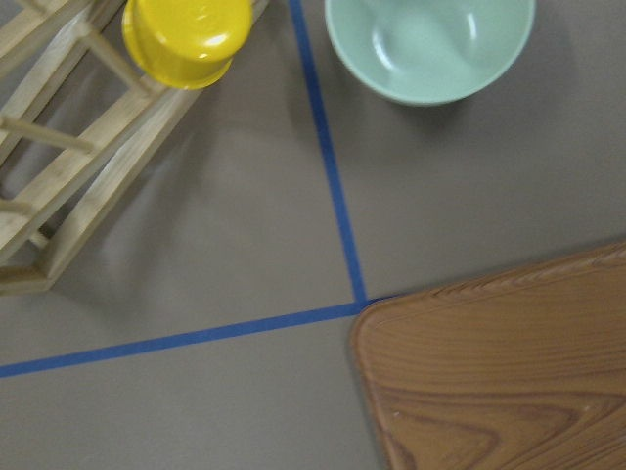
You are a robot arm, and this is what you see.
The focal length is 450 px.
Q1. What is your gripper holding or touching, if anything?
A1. Nothing that can be seen

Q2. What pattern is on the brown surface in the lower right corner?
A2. It has a wood-grain pattern with darker, curving lines.

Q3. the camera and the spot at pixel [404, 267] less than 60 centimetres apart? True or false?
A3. true

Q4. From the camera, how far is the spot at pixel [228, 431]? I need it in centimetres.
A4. 36.6 centimetres

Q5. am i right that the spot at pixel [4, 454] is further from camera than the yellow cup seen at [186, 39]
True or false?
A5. true

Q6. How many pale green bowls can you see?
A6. There is one pale green bowl.

